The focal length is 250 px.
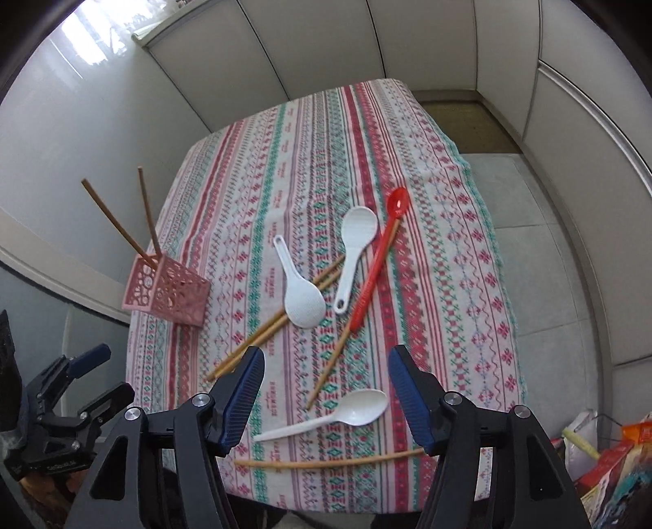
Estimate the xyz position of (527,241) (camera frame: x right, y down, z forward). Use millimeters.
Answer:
(561, -122, 529)

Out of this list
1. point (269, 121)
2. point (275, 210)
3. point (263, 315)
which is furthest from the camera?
point (269, 121)

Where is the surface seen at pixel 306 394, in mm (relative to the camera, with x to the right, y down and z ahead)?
(-23, 119, 256)

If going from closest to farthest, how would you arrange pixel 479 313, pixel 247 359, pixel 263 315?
pixel 247 359 < pixel 479 313 < pixel 263 315

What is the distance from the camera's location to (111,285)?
1.289ft

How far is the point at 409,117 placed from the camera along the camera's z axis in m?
0.37

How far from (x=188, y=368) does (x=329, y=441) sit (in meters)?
0.22

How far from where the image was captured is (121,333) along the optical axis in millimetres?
419

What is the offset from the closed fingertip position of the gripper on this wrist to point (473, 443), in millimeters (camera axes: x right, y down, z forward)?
(41, 9, -77)

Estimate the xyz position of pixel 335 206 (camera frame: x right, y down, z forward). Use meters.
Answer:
(0.012, -0.108, 0.329)

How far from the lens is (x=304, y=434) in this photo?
0.24m

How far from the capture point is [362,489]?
20.0cm

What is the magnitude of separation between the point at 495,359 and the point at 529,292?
443 mm

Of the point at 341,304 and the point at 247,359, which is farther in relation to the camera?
the point at 341,304

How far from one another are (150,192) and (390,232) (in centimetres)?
78.1

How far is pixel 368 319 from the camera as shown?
267mm

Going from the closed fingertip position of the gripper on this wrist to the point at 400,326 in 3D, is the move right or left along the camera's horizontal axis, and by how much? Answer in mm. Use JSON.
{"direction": "right", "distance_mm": 76}

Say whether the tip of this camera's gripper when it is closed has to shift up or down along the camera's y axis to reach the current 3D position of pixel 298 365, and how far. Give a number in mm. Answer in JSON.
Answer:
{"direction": "down", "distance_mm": 53}

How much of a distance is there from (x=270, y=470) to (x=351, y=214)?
334 mm

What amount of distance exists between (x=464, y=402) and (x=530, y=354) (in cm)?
58.6

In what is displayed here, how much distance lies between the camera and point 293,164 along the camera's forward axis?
0.40 m

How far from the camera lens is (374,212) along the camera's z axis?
1.017 feet

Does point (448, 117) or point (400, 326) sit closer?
point (400, 326)

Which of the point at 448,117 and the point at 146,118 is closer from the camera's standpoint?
the point at 146,118

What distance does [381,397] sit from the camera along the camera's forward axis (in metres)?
0.22

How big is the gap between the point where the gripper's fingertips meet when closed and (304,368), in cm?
15.1

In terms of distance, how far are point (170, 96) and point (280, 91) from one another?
1.535 feet
